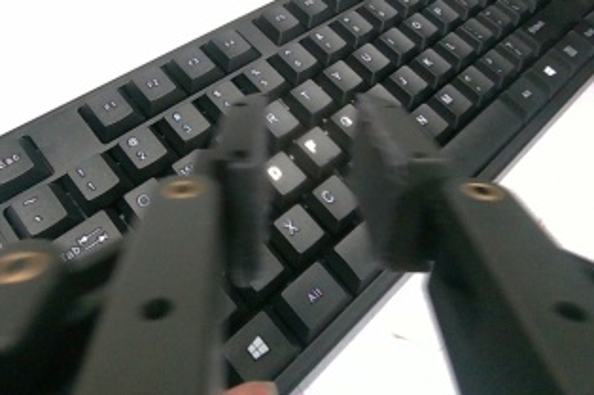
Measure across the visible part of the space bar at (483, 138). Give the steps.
Physical size ≈ 1.6 cm
Edges: (469, 125), (496, 151)
Size in the image = sqrt((496 - 469)^2 + (151 - 125)^2) = 37 px
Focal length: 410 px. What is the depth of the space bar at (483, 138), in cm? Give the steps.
Depth = focal length * physical size / size in the image = 410 * 1.6 / 37 = 17.7 cm
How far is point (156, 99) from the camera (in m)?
0.15
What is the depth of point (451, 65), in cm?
19.5
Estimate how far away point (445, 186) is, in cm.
8.1
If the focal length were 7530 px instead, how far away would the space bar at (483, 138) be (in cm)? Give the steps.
Depth = focal length * physical size / size in the image = 7530 * 1.6 / 37 = 325.6 cm
